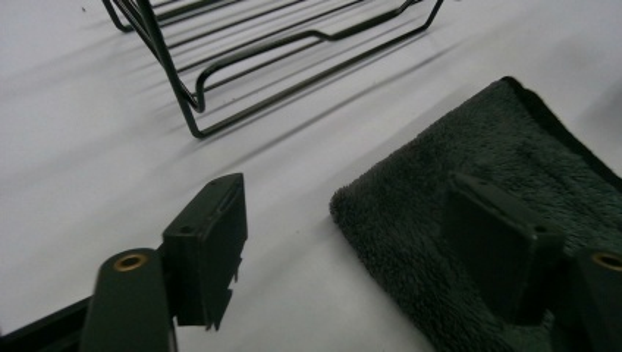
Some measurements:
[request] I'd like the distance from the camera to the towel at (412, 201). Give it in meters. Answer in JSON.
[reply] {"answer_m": 0.150}
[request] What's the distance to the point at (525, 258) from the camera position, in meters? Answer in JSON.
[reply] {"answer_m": 0.068}
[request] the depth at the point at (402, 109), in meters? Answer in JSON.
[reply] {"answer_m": 0.206}
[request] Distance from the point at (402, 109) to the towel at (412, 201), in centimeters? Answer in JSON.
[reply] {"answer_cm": 8.0}
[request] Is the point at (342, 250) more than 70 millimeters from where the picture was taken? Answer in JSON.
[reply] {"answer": true}
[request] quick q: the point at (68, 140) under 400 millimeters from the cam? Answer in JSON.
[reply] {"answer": true}
